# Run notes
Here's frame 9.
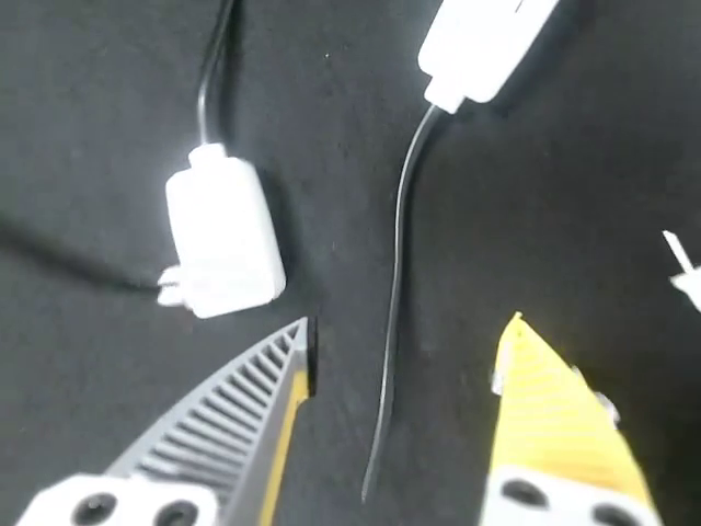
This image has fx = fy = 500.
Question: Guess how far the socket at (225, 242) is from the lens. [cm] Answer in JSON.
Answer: {"result_cm": 15.7}

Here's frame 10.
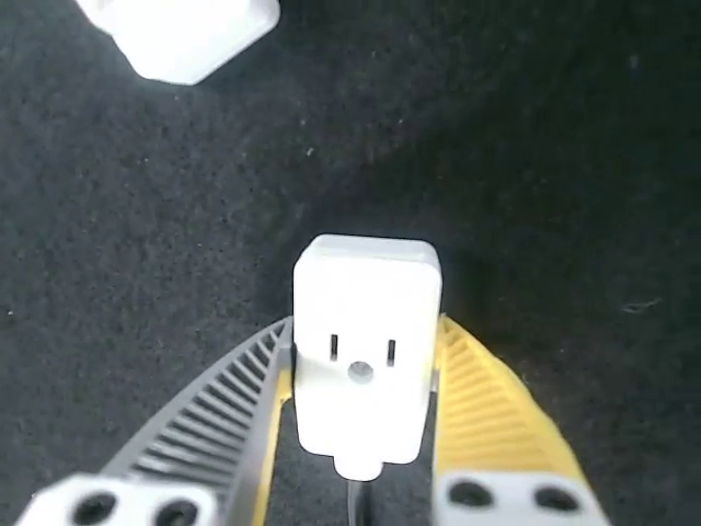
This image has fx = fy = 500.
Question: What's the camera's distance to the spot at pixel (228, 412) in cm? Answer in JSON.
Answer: {"result_cm": 9.2}

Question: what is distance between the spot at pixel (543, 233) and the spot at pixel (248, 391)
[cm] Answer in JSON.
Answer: {"result_cm": 6.6}

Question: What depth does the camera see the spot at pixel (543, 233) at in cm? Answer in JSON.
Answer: {"result_cm": 9.9}

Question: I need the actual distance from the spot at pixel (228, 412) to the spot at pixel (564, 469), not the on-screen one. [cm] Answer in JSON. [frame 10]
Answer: {"result_cm": 5.8}

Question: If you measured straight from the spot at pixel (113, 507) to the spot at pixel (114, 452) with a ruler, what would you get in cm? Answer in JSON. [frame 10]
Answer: {"result_cm": 7.1}

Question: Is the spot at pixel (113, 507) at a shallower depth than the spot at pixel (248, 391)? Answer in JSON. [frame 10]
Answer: {"result": true}

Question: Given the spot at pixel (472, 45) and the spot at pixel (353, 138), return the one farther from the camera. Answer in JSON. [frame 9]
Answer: {"result": "spot at pixel (353, 138)"}

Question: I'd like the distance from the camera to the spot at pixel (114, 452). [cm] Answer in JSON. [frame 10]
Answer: {"result_cm": 13.4}

